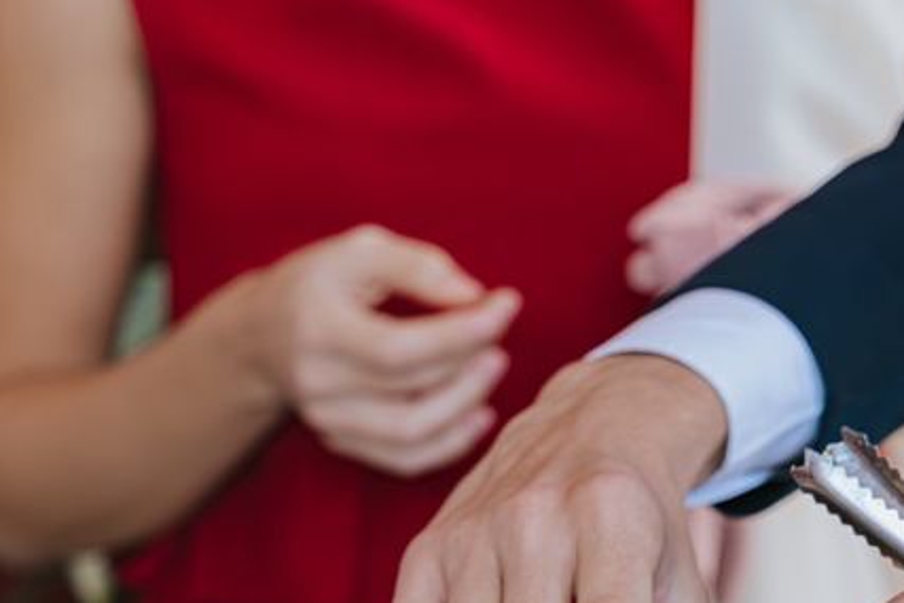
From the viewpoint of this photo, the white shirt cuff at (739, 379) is 115 cm away.
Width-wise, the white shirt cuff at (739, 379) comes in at 7 cm.
